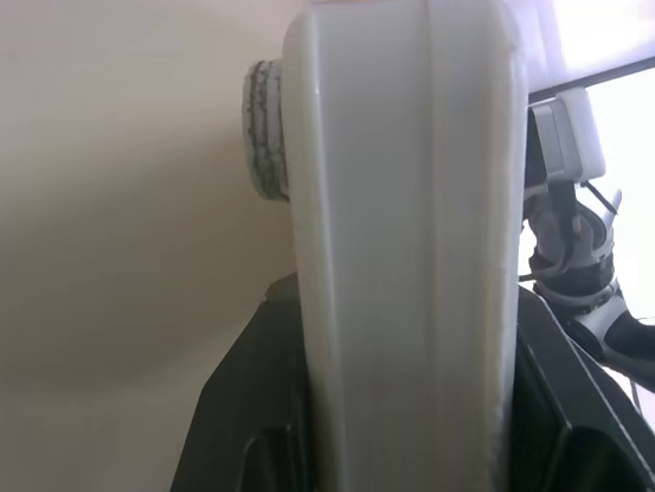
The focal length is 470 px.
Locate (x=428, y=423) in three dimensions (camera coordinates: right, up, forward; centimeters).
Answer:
(1.3, -2.4, 6.1)

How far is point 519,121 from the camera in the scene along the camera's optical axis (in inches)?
2.27

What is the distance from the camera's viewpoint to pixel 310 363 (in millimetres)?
63

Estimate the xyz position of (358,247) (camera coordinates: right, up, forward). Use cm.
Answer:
(0.4, 0.0, 5.9)

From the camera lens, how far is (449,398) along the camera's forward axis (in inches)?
2.37

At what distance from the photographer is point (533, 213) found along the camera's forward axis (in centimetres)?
27.2

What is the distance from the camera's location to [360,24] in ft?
0.19

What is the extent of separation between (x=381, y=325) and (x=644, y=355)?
42.7 cm

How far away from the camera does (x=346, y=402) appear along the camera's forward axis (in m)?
0.06

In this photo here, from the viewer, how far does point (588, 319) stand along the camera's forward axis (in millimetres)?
396

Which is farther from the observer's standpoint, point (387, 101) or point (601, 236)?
point (601, 236)

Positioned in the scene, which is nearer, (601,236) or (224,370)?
(224,370)

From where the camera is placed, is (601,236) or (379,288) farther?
(601,236)

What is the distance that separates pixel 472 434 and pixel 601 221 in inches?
11.21

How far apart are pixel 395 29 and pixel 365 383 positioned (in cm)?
4.5

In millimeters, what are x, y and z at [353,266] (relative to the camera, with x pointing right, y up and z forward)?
(3, -3, 59)

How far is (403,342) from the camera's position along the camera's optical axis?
59 mm

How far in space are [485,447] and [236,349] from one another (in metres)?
0.04

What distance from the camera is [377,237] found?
0.194 ft

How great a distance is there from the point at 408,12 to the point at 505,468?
61mm
